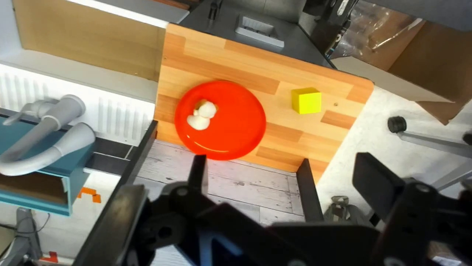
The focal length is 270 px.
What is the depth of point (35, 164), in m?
0.45
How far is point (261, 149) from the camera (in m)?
0.60
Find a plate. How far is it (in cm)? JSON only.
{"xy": [236, 122], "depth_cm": 56.2}
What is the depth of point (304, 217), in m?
0.54
